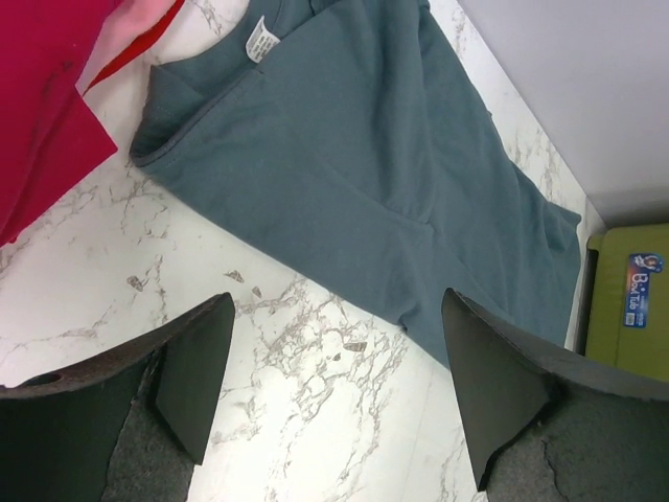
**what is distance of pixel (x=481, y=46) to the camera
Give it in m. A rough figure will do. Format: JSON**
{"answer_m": 0.49}

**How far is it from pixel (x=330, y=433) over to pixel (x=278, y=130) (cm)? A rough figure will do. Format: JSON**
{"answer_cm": 24}

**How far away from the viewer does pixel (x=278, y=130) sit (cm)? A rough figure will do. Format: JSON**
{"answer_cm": 30}

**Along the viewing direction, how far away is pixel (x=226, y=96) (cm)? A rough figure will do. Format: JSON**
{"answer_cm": 27}

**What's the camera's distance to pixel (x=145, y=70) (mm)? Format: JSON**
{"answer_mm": 242}

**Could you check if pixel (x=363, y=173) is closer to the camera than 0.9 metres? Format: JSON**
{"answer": true}

